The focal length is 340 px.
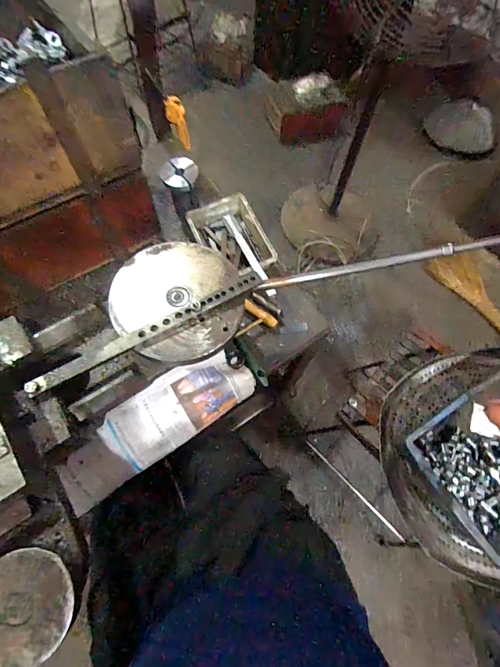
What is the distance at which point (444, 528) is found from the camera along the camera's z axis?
57.5 centimetres

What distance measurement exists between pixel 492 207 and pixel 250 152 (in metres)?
1.16

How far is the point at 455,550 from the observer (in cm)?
56.0

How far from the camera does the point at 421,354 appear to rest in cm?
72.0

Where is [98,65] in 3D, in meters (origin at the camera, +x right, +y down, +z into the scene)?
(-0.279, -0.493, 0.628)

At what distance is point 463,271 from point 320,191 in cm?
73.2

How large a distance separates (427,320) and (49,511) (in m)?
1.64

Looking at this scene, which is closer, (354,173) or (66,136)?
(66,136)

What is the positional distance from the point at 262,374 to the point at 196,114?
5.422ft

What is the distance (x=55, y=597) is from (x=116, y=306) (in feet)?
1.07

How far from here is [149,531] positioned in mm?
523

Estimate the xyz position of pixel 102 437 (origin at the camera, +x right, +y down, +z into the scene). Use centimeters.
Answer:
(-22.5, 15.9, 52.0)

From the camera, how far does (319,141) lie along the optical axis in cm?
163.1

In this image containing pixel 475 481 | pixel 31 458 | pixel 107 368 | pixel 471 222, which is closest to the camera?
pixel 31 458

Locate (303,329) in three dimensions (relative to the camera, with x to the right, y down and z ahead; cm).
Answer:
(9.9, -0.7, 63.0)

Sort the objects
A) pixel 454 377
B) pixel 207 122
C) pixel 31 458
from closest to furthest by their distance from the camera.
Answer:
pixel 31 458
pixel 454 377
pixel 207 122

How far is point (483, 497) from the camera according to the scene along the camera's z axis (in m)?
0.54

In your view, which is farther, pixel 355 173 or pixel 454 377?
pixel 355 173

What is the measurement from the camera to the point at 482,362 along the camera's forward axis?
2.183 feet

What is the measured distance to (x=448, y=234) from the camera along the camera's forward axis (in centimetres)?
158.8

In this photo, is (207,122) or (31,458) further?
(207,122)

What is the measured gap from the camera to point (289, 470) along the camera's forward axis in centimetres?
58.6

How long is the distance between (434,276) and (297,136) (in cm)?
96.0
